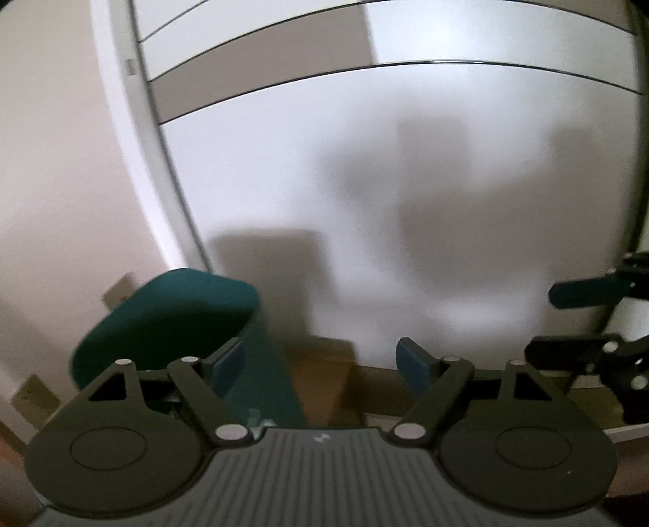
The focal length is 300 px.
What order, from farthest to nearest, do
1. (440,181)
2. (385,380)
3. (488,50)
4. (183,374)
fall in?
(385,380)
(440,181)
(488,50)
(183,374)

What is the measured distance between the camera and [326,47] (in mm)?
349

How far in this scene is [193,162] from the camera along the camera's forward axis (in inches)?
21.51

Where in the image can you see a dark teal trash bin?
[174,320]

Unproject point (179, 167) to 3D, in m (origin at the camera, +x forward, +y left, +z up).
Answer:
(0.566, 0.325, 0.221)

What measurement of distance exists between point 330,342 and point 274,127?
0.503 metres

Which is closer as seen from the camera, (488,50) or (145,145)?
(488,50)

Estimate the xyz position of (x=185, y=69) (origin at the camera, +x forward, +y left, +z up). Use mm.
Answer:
(421, 271, 375)

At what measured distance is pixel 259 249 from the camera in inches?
24.75

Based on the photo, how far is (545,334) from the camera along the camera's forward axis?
1.569 feet

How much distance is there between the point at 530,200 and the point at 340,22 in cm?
38.5

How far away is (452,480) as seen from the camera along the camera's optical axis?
42 millimetres

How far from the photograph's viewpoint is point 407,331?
0.610 metres

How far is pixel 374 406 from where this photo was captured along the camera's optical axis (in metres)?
0.827

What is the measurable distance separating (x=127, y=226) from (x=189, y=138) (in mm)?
240

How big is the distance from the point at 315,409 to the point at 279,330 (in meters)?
0.239

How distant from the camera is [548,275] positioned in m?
0.417

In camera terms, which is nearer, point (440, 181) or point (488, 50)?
point (488, 50)
